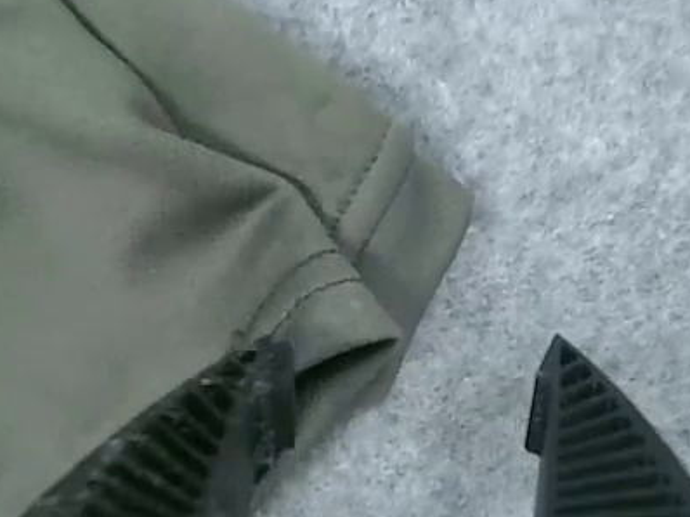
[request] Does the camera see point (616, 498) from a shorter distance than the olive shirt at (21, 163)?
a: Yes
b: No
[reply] a
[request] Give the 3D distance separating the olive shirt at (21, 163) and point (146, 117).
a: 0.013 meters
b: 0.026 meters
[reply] b
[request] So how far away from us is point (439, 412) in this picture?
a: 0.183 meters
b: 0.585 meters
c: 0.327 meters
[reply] a
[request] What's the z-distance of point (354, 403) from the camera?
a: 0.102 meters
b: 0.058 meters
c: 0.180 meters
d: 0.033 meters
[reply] c
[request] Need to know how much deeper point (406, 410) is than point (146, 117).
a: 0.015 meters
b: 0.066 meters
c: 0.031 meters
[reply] c
